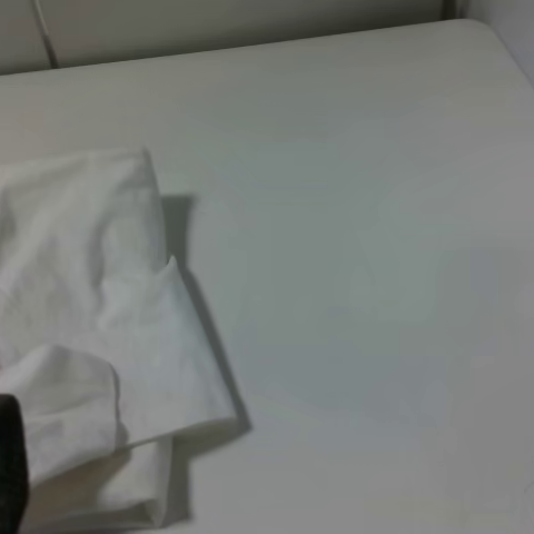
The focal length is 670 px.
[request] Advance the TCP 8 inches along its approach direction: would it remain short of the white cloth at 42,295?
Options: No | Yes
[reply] Yes
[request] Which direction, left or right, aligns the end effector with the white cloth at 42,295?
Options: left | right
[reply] left
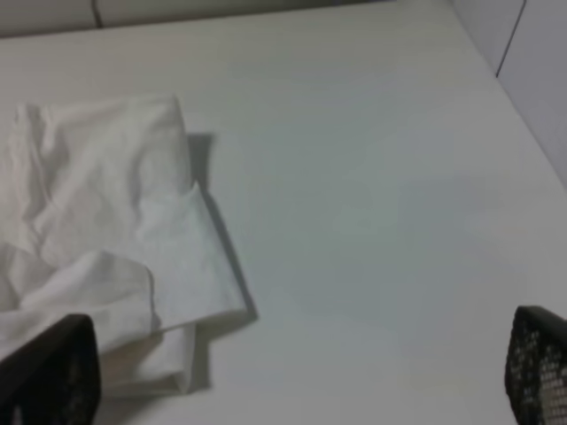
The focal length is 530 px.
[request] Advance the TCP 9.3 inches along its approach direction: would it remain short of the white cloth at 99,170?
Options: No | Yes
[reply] Yes
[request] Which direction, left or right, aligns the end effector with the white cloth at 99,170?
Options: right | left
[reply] left
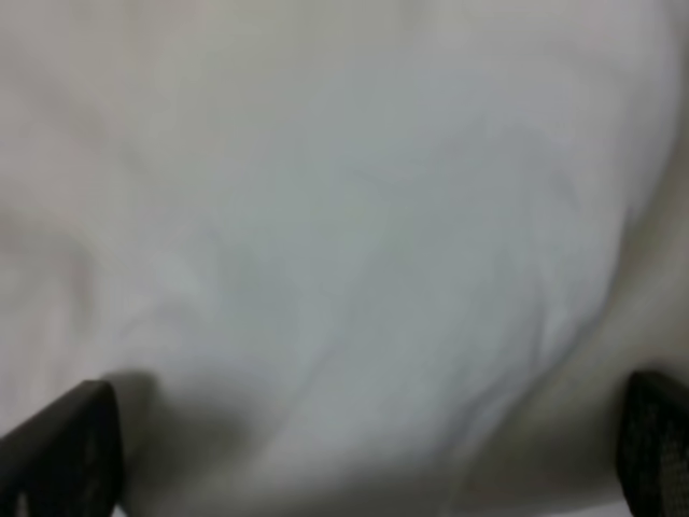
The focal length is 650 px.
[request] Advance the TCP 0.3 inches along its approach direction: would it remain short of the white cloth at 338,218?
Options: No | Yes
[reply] Yes
